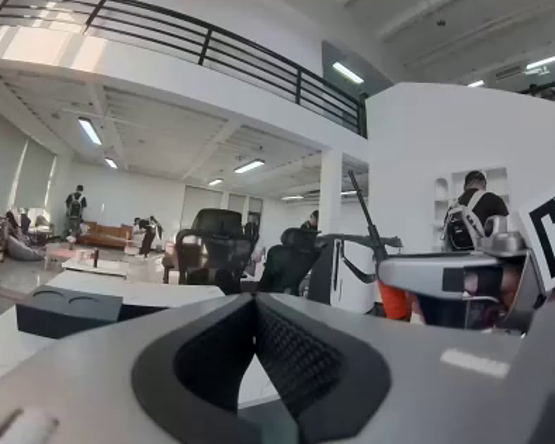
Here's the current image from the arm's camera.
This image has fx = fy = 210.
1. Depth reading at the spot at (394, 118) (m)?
3.36 meters.
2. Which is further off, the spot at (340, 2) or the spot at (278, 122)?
The spot at (340, 2).
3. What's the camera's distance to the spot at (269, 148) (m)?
4.00 meters.
